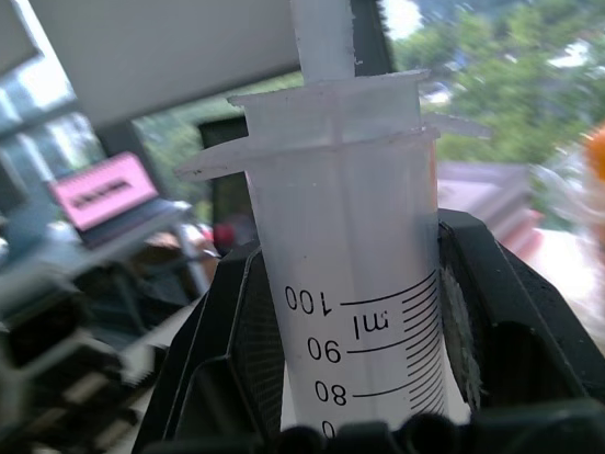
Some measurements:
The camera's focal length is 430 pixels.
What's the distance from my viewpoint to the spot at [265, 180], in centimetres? 7.9 centimetres
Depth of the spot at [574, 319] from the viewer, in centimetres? 6.3 centimetres
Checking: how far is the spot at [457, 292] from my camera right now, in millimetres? 79 millimetres
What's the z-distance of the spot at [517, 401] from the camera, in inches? 2.6 inches
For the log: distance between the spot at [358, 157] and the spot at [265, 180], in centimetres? 1.8 centimetres
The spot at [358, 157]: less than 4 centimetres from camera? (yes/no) no
